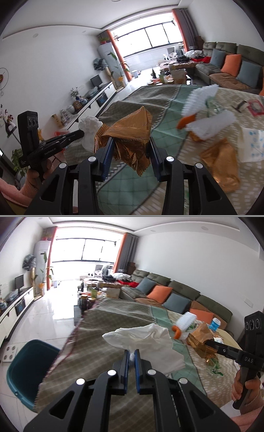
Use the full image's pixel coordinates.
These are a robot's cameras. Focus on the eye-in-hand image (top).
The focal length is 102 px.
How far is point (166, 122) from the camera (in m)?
0.247
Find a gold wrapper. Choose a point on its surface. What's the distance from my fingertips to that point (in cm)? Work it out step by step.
Where the fingertips would meet: at (131, 142), depth ≈ 12.9 cm
Gold wrapper: at (130, 132), depth ≈ 11.0 cm
Ahead = object depth − fingertip depth = 11.0 − 12.9 = -1.9 cm
Right of the fingertips ≈ -0.1 cm
Down from the fingertips ≈ -1.6 cm
Straight-line distance = √(ahead² + right² + down²) = √((-1.9)² + (-0.1)² + (-1.6)²) = 2.5 cm
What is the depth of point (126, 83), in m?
3.494
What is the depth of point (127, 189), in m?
0.142
